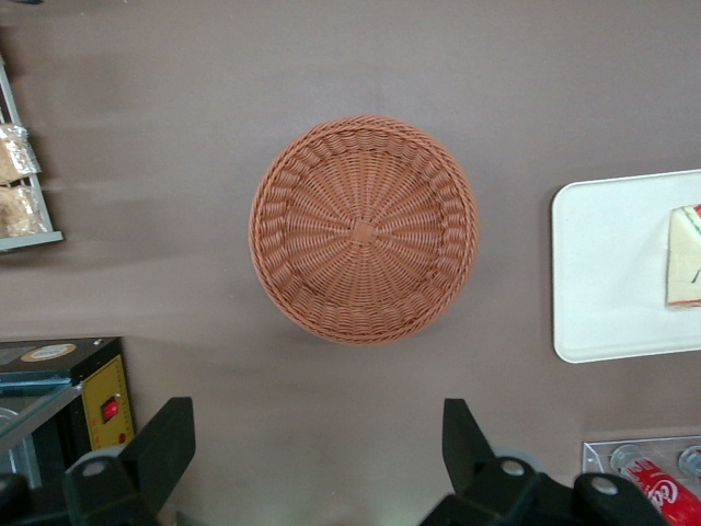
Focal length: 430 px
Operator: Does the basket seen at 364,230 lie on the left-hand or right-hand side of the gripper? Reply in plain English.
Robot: The answer is right.
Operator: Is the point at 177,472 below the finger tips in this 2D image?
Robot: Yes.
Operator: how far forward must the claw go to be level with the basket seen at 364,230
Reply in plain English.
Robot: Still 17.2 inches.
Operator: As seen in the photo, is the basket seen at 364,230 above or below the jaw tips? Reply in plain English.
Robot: The basket seen at 364,230 appears above the jaw tips in the photo.
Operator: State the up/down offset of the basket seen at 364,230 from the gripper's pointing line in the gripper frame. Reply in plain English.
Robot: You need 1.3 inches up.
